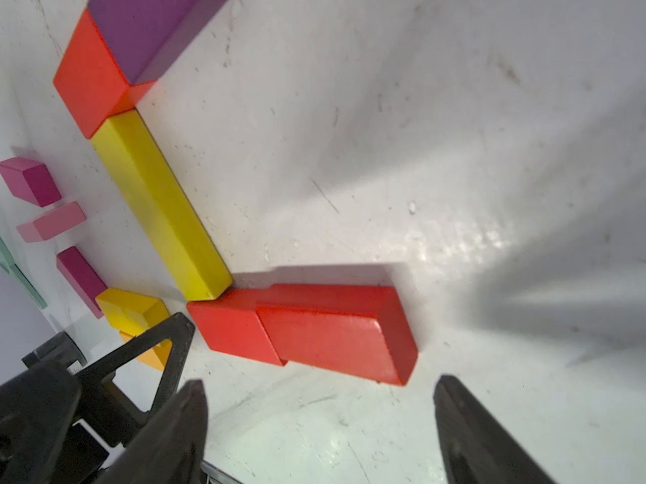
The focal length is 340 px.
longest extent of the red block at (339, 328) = 2.5 in
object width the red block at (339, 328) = 1.3 in
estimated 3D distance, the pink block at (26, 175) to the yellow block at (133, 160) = 6.5 in
